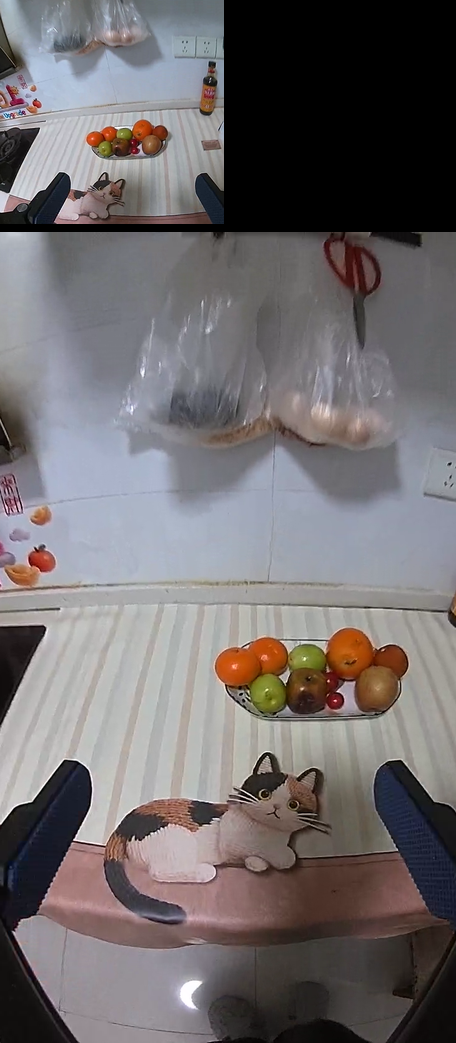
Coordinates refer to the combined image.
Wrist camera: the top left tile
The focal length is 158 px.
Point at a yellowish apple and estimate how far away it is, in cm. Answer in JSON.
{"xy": [151, 144], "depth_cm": 50.0}
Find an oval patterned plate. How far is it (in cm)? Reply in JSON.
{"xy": [112, 157], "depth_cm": 55.2}
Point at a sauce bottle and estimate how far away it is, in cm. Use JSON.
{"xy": [209, 90], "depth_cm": 57.6}
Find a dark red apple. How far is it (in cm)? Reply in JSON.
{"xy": [120, 147], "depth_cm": 51.9}
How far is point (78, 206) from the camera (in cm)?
44.0
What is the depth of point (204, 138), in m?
0.572
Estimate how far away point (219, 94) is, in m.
0.664
